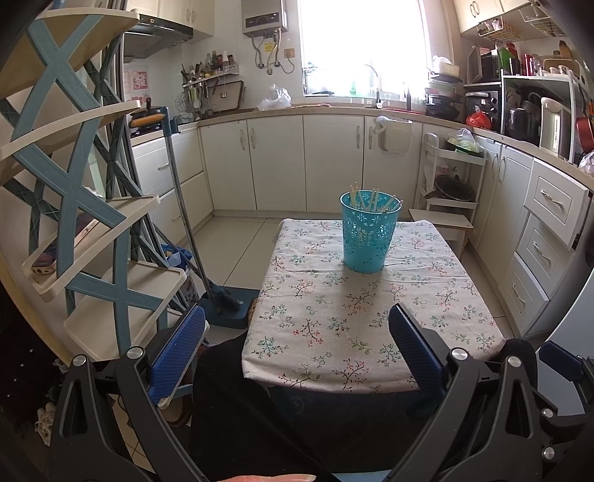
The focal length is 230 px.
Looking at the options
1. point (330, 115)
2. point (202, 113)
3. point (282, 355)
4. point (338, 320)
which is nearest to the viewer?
point (282, 355)

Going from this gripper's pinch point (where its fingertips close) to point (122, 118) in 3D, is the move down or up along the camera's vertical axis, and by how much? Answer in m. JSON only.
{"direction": "up", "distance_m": 0.245}

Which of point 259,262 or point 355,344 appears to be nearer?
point 355,344

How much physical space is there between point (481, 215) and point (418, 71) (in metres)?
1.279

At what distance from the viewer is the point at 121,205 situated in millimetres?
316

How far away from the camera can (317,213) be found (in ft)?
5.244

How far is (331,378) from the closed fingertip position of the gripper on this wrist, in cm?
25.0

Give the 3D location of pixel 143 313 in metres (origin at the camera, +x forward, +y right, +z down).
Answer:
(0.327, -0.271, 0.128)

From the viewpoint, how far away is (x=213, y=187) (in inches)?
64.35

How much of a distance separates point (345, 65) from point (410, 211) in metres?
1.309

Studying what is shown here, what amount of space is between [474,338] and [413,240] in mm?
355

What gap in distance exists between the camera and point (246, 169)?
4.946ft

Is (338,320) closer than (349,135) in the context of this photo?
Yes

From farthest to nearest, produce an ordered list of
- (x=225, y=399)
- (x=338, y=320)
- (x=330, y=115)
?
(x=330, y=115)
(x=338, y=320)
(x=225, y=399)

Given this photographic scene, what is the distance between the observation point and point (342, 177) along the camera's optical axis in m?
1.409

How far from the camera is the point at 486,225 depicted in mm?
978

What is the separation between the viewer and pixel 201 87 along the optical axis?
1527 mm

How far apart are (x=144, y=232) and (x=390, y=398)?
90.3cm

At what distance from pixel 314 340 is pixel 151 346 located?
328 mm

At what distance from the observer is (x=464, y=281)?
439 millimetres

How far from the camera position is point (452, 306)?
38.5cm

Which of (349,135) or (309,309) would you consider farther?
(349,135)

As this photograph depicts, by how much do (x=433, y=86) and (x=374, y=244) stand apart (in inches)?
60.28

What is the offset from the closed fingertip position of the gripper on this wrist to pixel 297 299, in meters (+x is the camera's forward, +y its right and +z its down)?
(0.319, 0.004, 0.082)

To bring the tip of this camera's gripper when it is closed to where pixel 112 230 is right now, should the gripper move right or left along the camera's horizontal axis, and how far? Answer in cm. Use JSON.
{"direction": "left", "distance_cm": 25.0}

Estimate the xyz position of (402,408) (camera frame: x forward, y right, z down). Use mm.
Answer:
(544, 356, 555)

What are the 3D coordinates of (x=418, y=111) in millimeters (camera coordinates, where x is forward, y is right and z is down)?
(1460, 1012, -1064)
